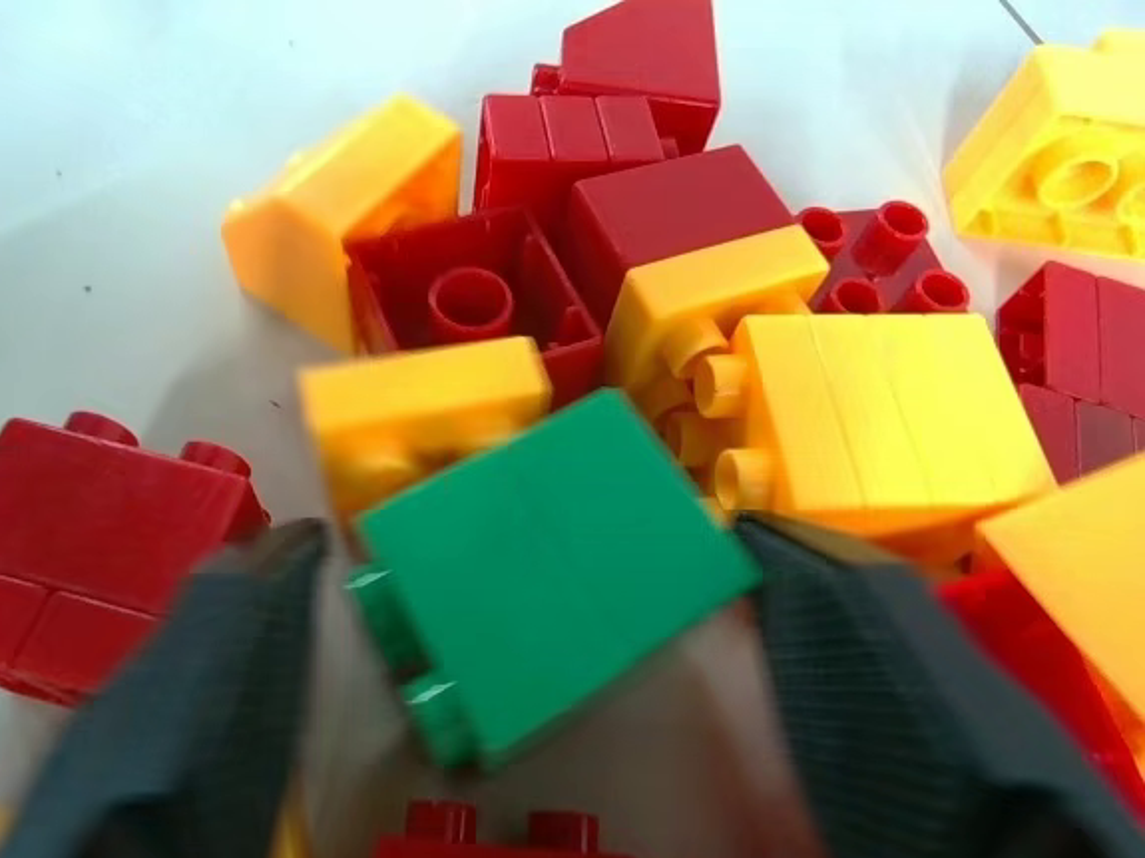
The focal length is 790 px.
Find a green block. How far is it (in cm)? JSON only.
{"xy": [548, 568], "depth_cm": 8.8}
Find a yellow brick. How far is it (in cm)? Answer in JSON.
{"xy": [417, 409], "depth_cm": 9.8}
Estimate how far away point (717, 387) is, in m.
0.11
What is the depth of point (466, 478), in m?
0.09
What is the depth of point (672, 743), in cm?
10.5
